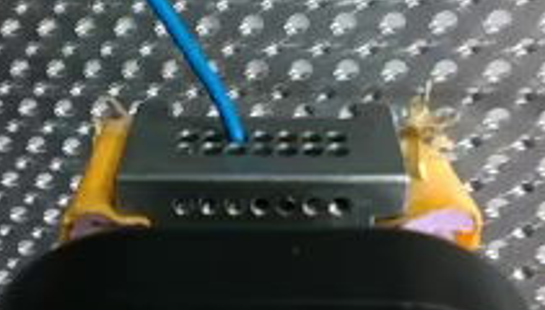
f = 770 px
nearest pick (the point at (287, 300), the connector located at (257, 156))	the point at (287, 300)
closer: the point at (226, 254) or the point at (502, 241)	the point at (226, 254)
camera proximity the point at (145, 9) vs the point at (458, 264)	the point at (458, 264)
